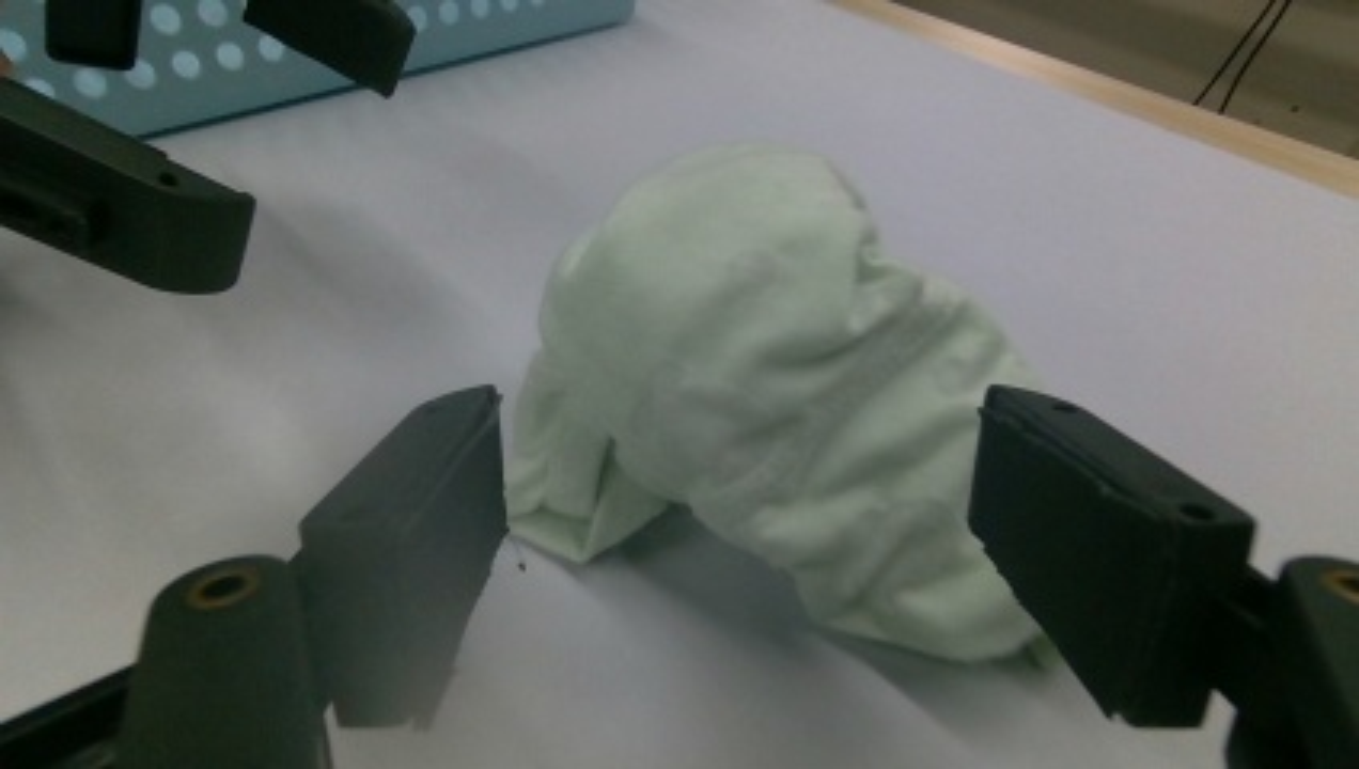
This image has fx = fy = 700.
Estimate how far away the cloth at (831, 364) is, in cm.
12.7
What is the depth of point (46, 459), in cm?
16.1
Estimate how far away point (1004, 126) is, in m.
0.301
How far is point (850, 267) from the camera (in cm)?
11.9
